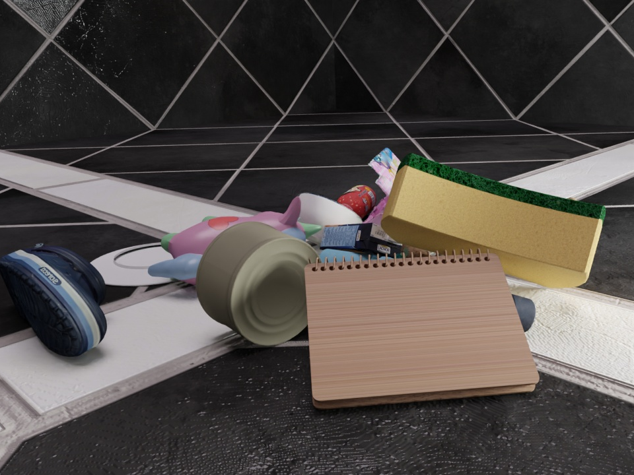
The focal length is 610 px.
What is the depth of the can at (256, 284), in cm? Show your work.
Opposite edges: (258, 222), (258, 345)
Actual size ≈ 14.0 cm
Size in the image = 345 − 222 = 123 px
Distance = focal length × actual size ÷ size in the image = 610 × 14.0 ÷ 123 = 69.4 cm
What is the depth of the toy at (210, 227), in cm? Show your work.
Opposite edges: (148, 271), (300, 212)
Actual size ≈ 23.2 cm
Size in the image = √((300 − 148)² + (271 − 212)²) = 163 px
Distance = focal length × actual size ÷ size in the image = 610 × 23.2 ÷ 163 = 86.8 cm
